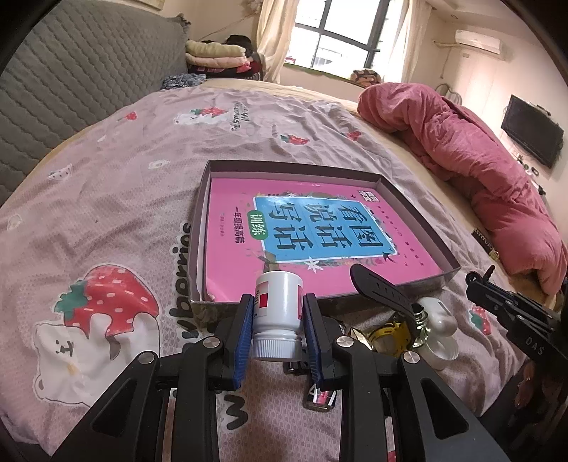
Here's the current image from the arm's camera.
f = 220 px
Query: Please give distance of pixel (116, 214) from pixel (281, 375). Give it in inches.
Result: 9.9
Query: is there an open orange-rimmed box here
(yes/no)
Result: no
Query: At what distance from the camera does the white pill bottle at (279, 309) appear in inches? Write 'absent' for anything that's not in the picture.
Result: 4.0
